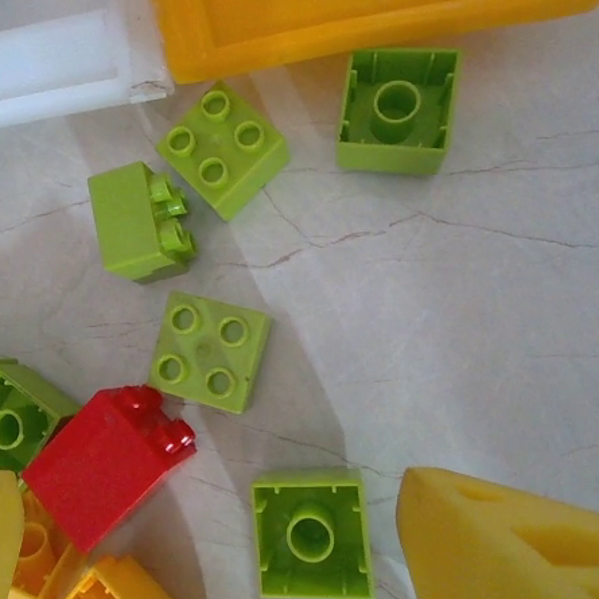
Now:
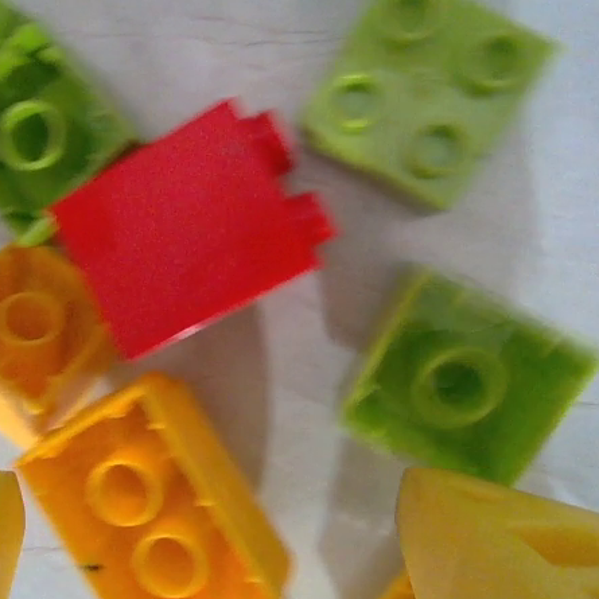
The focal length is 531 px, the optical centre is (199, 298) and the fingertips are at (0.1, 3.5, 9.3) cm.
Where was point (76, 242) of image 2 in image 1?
[42, 491]
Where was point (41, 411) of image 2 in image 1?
out of view
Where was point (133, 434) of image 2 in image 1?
out of view
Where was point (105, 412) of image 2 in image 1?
[77, 591]
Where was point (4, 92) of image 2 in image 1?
out of view
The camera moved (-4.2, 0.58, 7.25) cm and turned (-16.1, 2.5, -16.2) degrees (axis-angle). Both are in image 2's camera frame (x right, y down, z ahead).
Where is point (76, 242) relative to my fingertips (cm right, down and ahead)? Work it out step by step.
In image 1: (42, 491)
Lens distortion: small
Corrected for the turn = (42, 491) rotated by (16.1, -2.5, 16.2) degrees = (-1, 286)
Parallax in x = -1 - 76 = -77 px
Pixels from centre = -1 - 199 = -200 px
Depth = (focal length * move right - pixels from centre * move ahead) / parallax = (531 * (-4.2) - (-200) * 7.25) / (-77) = (-2230.2 - (-1450)) / (-77) = -780.2 / (-77) = 10.1 cm
Right of the camera = (x - centre x) * depth / focal length = (76 - 199) * 10.1 / 531 = -2.3 cm
Down from the camera = (y - centre y) * depth / focal length = (242 - 298) * 10.1 / 531 = -1.1 cm
Offset = (right, down, depth) - fingertips = (-2.3, -1.1, 10.1) - (0.1, 3.5, 9.3) = (-2.4, -4.6, 0.8) cm
If I closed now, would that point be between the fingertips? no
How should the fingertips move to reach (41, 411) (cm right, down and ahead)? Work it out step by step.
In image 1: out of view, so can't triangulate
Depth by eye ~ 10.1 cm
Right of the camera = (x - centre x) * depth / focal length = (41 - 199) * 10.1 / 531 = -3.0 cm
Down from the camera = (y - centre y) * depth / focal length = (411 - 298) * 10.1 / 531 = 2.1 cm
Offset = (right, down, depth) - fingertips = (-3.0, 2.1, 10.1) - (0.1, 3.5, 9.3) = (-3.1, -1.4, 0.8) cm
If I closed now, would that point be between the fingertips? maybe
